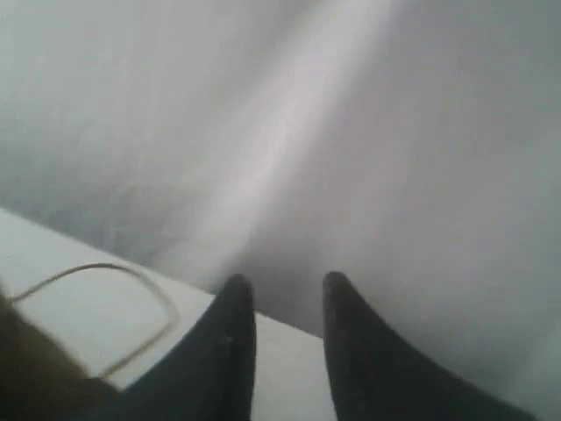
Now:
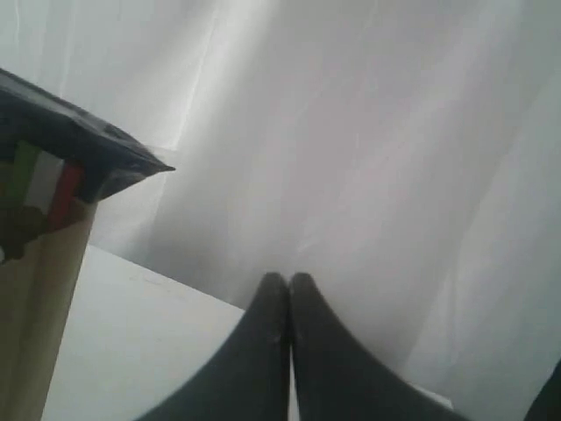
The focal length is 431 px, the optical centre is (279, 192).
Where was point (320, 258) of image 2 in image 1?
[417, 279]
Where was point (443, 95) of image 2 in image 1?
out of view
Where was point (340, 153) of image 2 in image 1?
[440, 171]
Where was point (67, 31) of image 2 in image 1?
[120, 56]
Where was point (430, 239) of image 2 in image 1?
[551, 257]
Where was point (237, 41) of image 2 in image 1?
[310, 53]
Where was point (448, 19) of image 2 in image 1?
out of view
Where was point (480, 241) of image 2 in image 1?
out of view
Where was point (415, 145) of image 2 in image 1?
[535, 156]
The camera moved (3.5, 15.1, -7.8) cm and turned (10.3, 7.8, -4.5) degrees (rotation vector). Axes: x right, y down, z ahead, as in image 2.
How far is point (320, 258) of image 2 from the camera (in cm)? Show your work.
In image 1: (417, 279)
Lens distortion: small
Corrected for the turn = (417, 279) rotated by (-10.3, -7.8, 4.5) degrees = (350, 368)
Shift in y = 368 - 258 = 110 px
Pixels from centre = 368 - 192 = 176 px
Depth = (focal length * move down - pixels from centre * move ahead) / shift = (431 * 15.1 - 176 * (-7.8)) / 110 = (6508.1 - (-1372.8)) / 110 = 7880.9 / 110 = 71.6 cm
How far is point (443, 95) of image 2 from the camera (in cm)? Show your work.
In image 1: out of view, so can't triangulate
Depth by eye ≈ 63.1 cm
